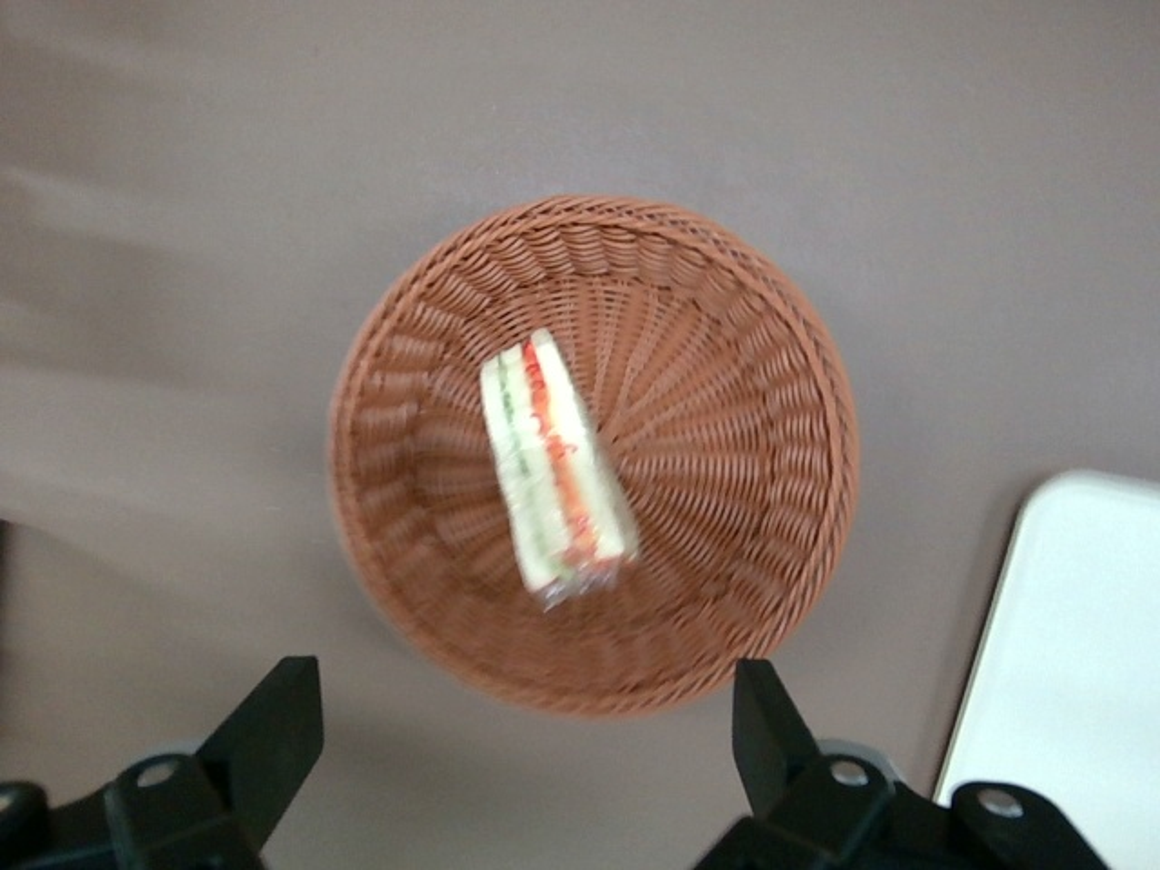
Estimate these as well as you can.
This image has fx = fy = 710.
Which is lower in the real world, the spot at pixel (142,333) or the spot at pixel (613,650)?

spot at pixel (142,333)

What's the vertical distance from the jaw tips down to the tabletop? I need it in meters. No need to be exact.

0.28

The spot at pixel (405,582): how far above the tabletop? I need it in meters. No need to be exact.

0.04

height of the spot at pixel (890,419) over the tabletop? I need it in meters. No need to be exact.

0.00

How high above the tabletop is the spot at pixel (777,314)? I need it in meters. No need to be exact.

0.05

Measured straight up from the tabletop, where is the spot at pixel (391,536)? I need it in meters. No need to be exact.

0.04

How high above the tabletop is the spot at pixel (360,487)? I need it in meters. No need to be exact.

0.05

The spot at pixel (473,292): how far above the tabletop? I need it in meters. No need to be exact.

0.03

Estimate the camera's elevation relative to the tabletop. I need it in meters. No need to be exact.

0.44

